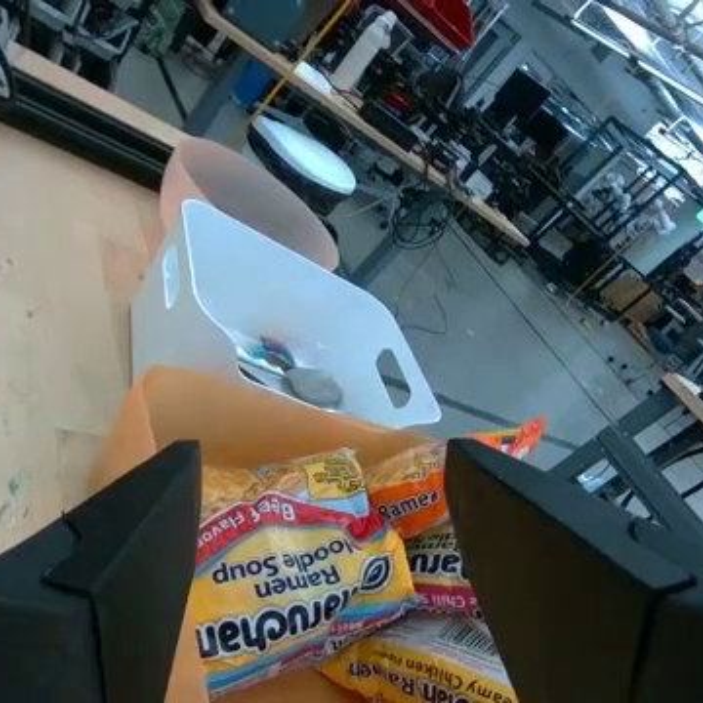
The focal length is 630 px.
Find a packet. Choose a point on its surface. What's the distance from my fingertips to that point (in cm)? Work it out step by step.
Where the fingertips would meet: at (322, 460), depth: about 10.9 cm
Packet: at (303, 582), depth: about 26.5 cm
Forward = object depth - fingertip depth = 26.5 - 10.9 = 15.6 cm
Right of the fingertips: about 0.7 cm
Down from the fingertips: about 7.8 cm
Straight-line distance = sqrt(forward^2 + right^2 + down^2) = sqrt(15.6^2 + 0.7^2 + 7.8^2) = 17.5 cm
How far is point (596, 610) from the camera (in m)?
0.07
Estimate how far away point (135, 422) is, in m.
0.28
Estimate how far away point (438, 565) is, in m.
0.31
